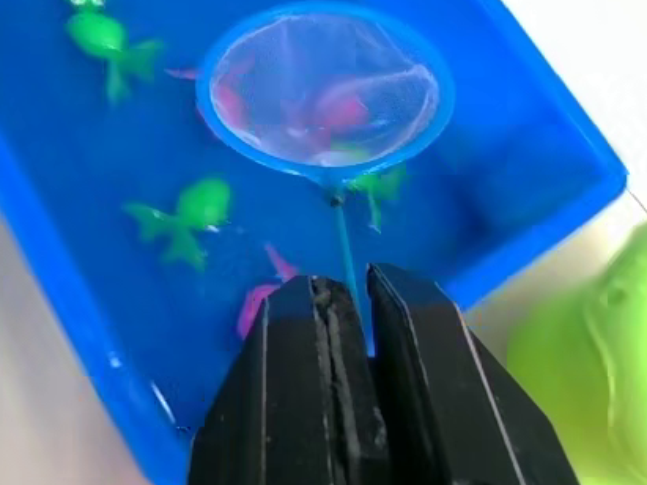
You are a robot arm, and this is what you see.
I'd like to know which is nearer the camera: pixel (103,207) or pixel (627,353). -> pixel (627,353)
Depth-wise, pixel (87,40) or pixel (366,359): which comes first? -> pixel (366,359)
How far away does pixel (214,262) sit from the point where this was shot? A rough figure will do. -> around 22 cm
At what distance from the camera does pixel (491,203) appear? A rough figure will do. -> around 27 cm
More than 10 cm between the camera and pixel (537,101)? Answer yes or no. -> yes
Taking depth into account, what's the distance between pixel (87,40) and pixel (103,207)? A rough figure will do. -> around 7 cm
